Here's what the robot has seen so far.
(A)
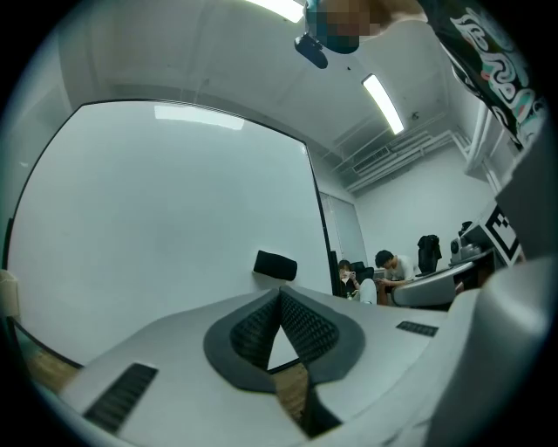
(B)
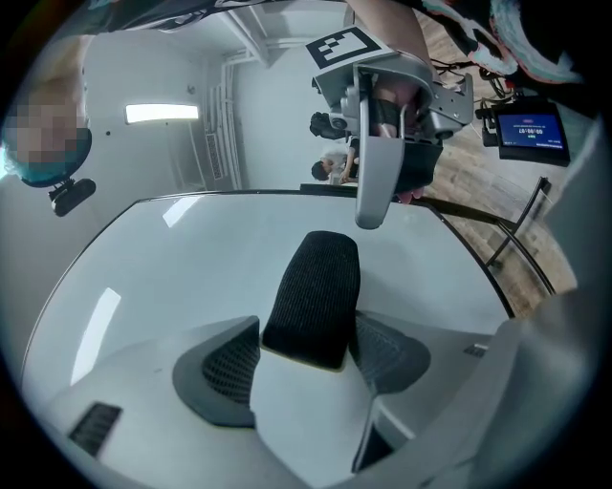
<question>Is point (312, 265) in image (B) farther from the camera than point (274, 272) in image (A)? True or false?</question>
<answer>False</answer>
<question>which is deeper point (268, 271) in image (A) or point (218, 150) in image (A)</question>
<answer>point (218, 150) in image (A)</answer>
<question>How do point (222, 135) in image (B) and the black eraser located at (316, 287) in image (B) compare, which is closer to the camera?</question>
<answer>black eraser located at (316, 287) in image (B)</answer>
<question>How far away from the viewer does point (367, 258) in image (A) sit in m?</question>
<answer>2.765</answer>
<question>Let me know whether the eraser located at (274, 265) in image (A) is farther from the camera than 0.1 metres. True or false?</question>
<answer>True</answer>
